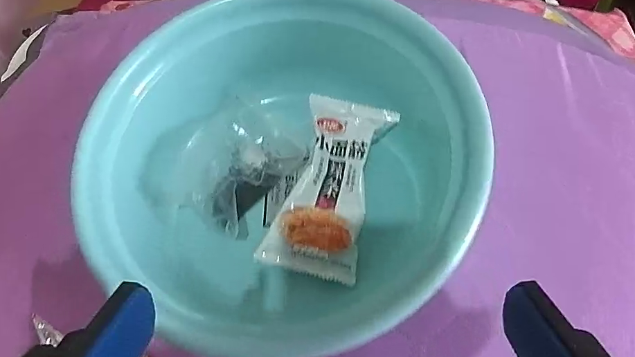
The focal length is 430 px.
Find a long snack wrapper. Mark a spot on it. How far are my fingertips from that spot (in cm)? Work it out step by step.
Where the fingertips would meet: at (335, 279), depth: about 12.9 cm
Long snack wrapper: at (314, 233), depth: about 29.3 cm
Ahead = object depth - fingertip depth = 29.3 - 12.9 = 16.4 cm
Right of the fingertips: about -1.3 cm
Down from the fingertips: about 1.3 cm
Straight-line distance = sqrt(ahead^2 + right^2 + down^2) = sqrt(16.4^2 + (-1.3)^2 + 1.3^2) = 16.5 cm
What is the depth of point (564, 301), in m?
0.26
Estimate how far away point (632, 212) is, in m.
0.28
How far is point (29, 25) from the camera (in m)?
1.15
